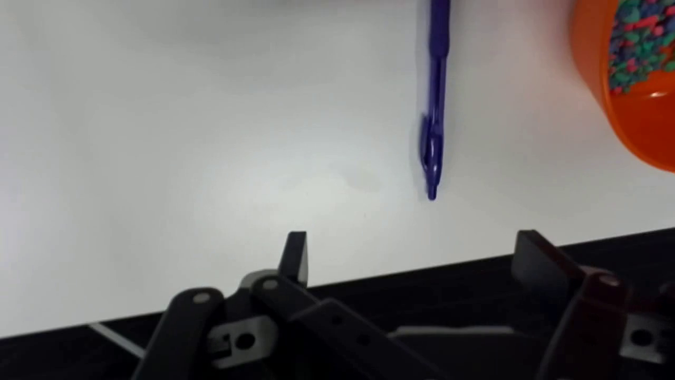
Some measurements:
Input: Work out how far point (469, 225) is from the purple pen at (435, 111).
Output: 100 millimeters.
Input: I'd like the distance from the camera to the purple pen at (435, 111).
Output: 245 millimeters.
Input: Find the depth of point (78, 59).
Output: 211 millimeters.
